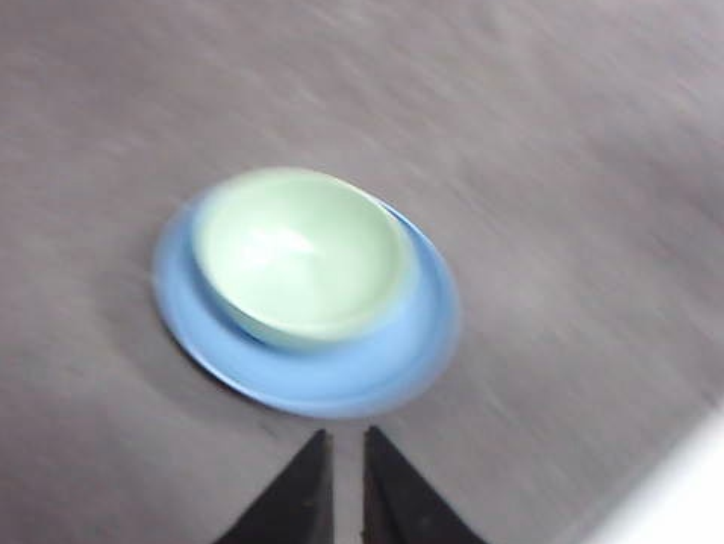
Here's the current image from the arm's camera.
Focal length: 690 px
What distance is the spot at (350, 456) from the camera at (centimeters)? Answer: 41.5 cm
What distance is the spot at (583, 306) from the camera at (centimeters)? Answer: 53.4 cm
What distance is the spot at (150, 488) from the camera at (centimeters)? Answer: 37.9 cm
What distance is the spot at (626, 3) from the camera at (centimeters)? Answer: 88.7 cm
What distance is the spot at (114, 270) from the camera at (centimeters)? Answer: 46.9 cm
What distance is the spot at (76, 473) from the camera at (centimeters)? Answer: 37.6 cm
